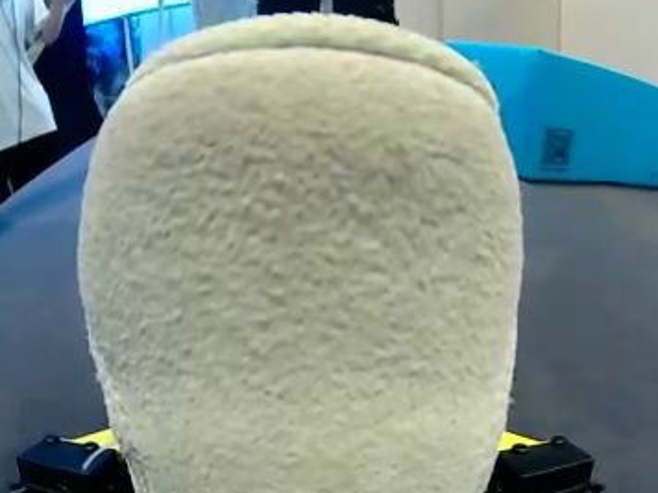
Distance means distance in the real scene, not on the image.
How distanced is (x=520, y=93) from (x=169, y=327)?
417mm

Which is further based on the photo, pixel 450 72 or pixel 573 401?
pixel 573 401

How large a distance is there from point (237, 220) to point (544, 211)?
32.6 centimetres

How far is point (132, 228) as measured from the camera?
48mm

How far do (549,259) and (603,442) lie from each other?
14.5cm

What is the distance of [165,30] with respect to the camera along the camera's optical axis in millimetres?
1600

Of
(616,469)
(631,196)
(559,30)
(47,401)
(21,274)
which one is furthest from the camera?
(559,30)

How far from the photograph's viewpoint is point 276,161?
1.86 inches

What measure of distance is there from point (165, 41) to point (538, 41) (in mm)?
2040

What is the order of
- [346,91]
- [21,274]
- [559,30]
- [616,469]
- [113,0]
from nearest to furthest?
[346,91]
[616,469]
[21,274]
[113,0]
[559,30]

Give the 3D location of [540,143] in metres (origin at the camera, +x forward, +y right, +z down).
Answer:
(0.353, 0.220, -0.111)

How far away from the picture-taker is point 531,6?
1.702m

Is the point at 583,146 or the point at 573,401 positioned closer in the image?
the point at 573,401

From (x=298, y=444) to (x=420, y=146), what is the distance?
0.044 meters

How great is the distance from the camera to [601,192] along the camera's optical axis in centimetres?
35.8

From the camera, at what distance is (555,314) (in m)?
0.183

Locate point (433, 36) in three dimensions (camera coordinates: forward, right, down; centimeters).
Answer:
(178.5, 55.5, -111.4)

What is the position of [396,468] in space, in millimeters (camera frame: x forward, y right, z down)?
(51, 11, 33)

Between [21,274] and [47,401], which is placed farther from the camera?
[21,274]

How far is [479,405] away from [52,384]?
180mm

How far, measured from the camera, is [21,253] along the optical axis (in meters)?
0.260

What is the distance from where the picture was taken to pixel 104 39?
1.582 metres

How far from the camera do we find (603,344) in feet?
0.525
